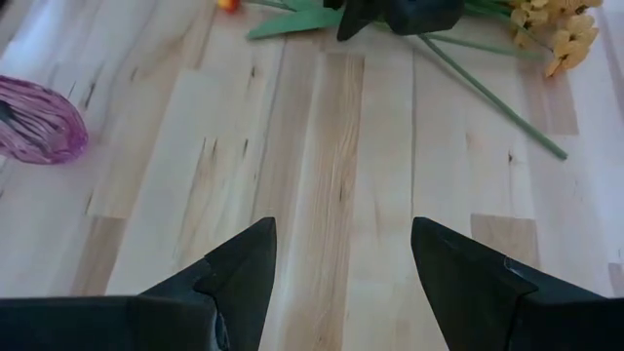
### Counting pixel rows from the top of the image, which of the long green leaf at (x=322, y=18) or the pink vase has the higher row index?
The pink vase.

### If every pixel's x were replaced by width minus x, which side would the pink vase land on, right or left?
Right.

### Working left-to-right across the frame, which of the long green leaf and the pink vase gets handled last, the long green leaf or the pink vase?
The long green leaf.

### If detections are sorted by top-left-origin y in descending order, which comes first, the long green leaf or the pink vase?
The pink vase.

